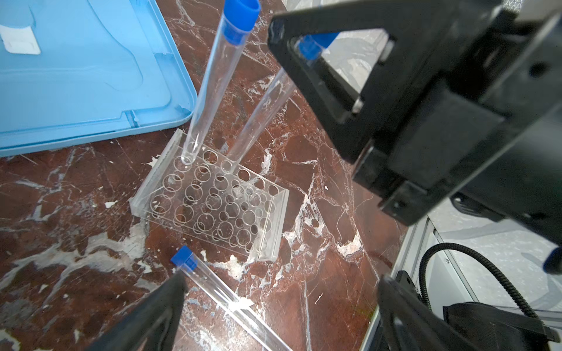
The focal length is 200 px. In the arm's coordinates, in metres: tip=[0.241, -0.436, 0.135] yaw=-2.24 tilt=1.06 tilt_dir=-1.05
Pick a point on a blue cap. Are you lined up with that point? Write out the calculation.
Blue cap: pixel (184, 256)
Going straight down, the gripper lands at: (205, 287)
Error right in the picture ≈ -0.024 m
Error up in the picture ≈ 0.023 m
Picture right, in the arm's axes = (cos(yaw), sin(yaw)) = (cos(-2.24), sin(-2.24)) = (-0.620, -0.784)
Picture up, in the arm's axes = (-sin(yaw), cos(yaw)) = (0.784, -0.620)
Move = error right × picture right + error up × picture up = -0.024 × (-0.620, -0.784) + 0.023 × (0.784, -0.620) = (0.033, 0.005) m
Goal = tip + move = (0.241, -0.436) + (0.033, 0.005) = (0.274, -0.431) m
Distance to move = √(0.033² + 0.005²) = 0.033 m
Lined up (within 0.02 m)? 0.033 ≥ 0.02, so no
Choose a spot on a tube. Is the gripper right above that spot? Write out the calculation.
Tube: pixel (241, 11)
Going straight down, the gripper lands at: (205, 287)
Error right in the picture ≈ -0.046 m (as if seen from straight overhead; perspective puts the point's pixel right of the landing spot)
Error up in the picture ≈ 0.104 m
Picture right, in the arm's axes = (cos(yaw), sin(yaw)) = (cos(-2.24), sin(-2.24)) = (-0.620, -0.784)
Picture up, in the arm's axes = (-sin(yaw), cos(yaw)) = (0.784, -0.620)
Move = error right × picture right + error up × picture up = -0.046 × (-0.620, -0.784) + 0.104 × (0.784, -0.620) = (0.110, -0.028) m
Goal = tip + move = (0.241, -0.436) + (0.110, -0.028) = (0.351, -0.464) m
Distance to move = √(0.110² + (-0.028)²) = 0.114 m
Lined up (within 0.02 m)? 0.114 ≥ 0.02, so no
